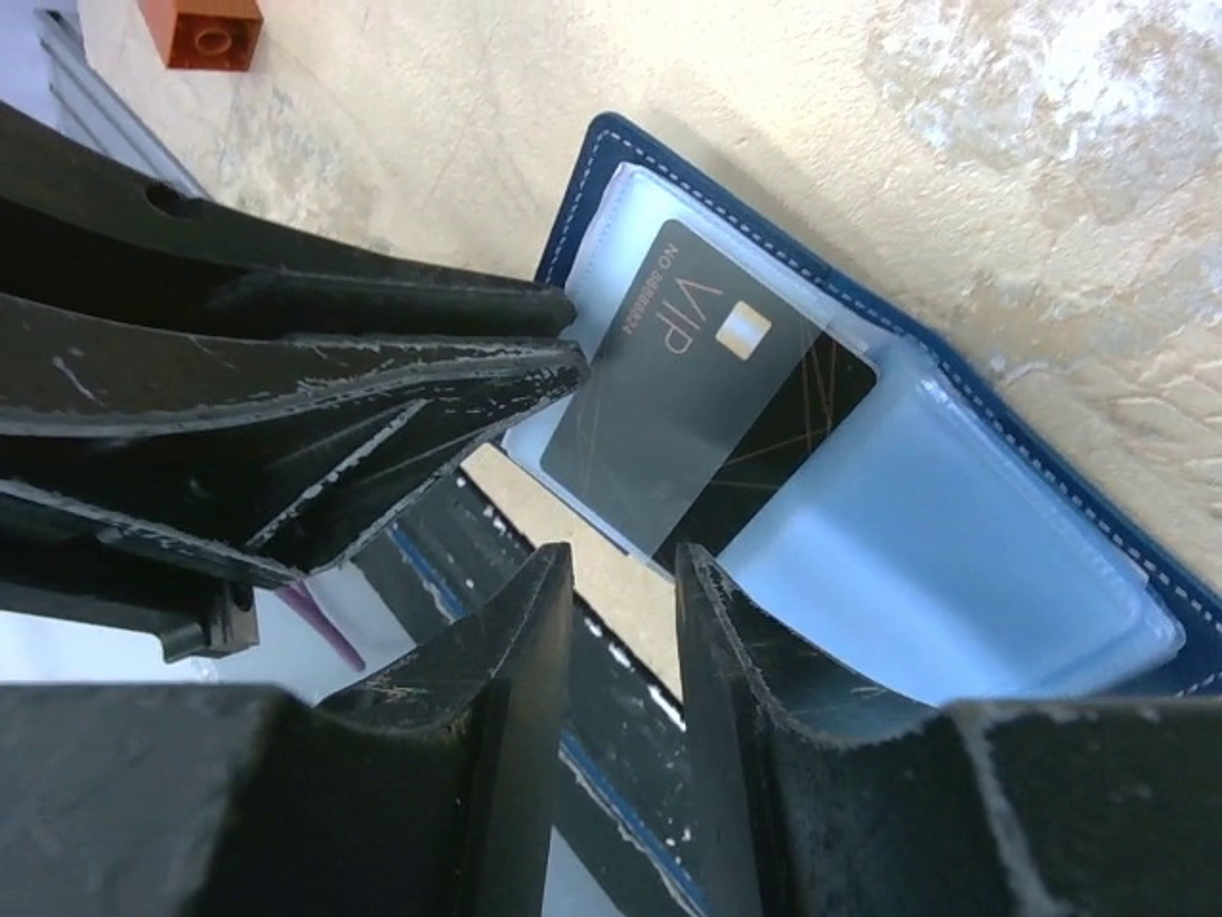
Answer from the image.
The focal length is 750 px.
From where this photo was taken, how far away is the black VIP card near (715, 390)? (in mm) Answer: 167
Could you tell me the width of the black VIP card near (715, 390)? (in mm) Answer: 53
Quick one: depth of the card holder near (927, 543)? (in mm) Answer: 147
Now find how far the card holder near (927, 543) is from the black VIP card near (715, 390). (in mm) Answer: 54
